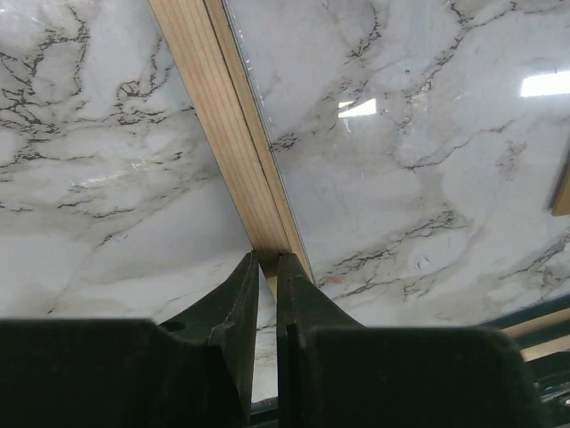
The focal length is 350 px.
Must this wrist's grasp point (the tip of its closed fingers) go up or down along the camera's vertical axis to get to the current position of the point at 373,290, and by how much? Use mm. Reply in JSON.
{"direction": "down", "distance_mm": 22}

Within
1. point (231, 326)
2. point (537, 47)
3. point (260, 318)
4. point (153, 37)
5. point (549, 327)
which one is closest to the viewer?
point (231, 326)

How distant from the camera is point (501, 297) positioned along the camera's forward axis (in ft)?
0.72

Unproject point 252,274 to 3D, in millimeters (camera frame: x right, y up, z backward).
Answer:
(-12, -19, -116)

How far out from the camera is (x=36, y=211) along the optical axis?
5.61 inches

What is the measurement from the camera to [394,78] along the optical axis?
14.0cm

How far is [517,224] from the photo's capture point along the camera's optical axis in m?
0.19

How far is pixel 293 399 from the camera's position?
0.186ft

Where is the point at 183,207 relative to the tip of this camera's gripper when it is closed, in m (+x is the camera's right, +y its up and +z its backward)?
(-0.039, 0.024, -0.004)

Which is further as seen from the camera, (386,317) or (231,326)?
(386,317)

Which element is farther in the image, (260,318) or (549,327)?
(549,327)

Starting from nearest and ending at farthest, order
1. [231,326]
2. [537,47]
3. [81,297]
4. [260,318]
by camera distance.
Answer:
[231,326] → [537,47] → [81,297] → [260,318]

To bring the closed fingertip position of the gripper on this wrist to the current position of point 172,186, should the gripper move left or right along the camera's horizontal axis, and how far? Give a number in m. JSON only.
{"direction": "left", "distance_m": 0.042}

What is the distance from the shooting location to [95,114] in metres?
0.13

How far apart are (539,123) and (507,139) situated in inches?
0.63

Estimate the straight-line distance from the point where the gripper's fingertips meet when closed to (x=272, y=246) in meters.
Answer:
0.009

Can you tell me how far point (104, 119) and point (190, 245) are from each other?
0.210ft

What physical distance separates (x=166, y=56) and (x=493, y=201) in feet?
0.55

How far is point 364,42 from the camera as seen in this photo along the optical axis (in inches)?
5.18

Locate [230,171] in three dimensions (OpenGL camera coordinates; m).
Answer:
(-0.021, 0.017, -0.128)

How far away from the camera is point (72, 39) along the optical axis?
0.380 feet

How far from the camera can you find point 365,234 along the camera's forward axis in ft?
0.58

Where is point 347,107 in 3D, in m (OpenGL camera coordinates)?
(0.025, 0.045, -0.143)

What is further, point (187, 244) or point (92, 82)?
point (187, 244)

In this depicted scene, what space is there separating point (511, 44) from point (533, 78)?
0.81 inches

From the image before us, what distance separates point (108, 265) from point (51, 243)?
0.081 ft

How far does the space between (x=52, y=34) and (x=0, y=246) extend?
9.2 cm
